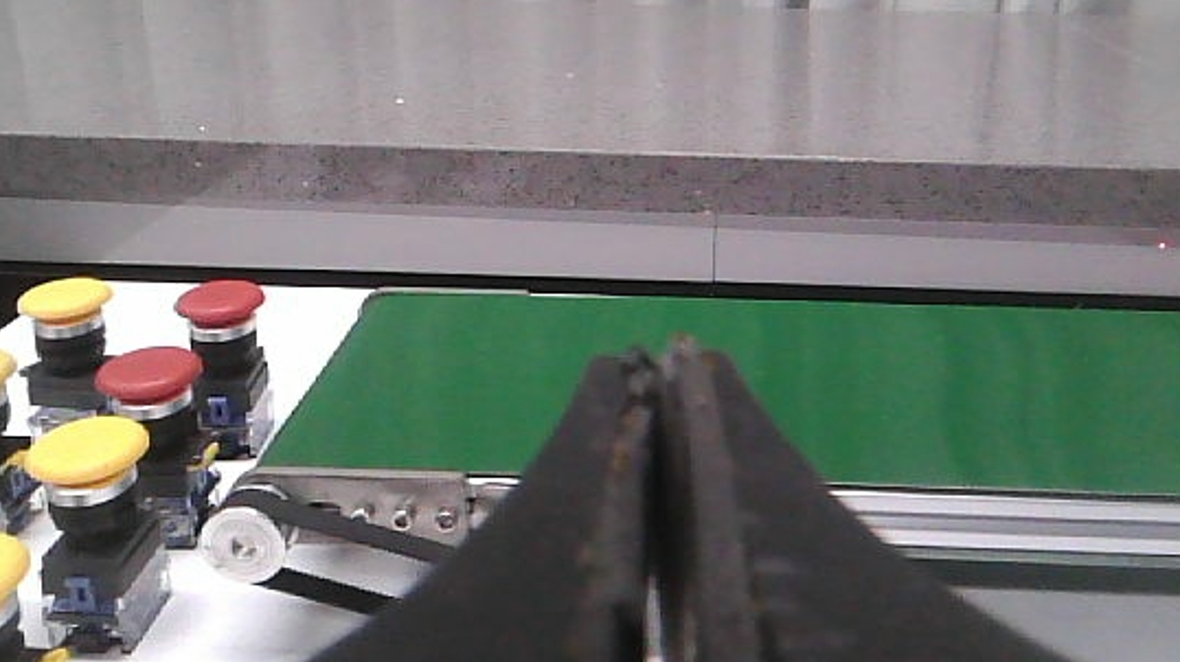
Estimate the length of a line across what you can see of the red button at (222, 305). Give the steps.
Actual size ≈ 3.5 cm
Endpoints: (176, 305), (259, 305)
Apparent size = 259 − 176 = 83 px
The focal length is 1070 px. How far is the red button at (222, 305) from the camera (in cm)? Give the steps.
Depth = focal length × actual size / apparent size = 1070 × 3.5 / 83 = 45.1 cm
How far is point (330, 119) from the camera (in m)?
0.719
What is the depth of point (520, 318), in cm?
48.8
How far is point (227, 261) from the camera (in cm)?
70.1
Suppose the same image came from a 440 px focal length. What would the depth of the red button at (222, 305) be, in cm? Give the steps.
Depth = focal length × actual size / apparent size = 440 × 3.5 / 83 = 18.6 cm
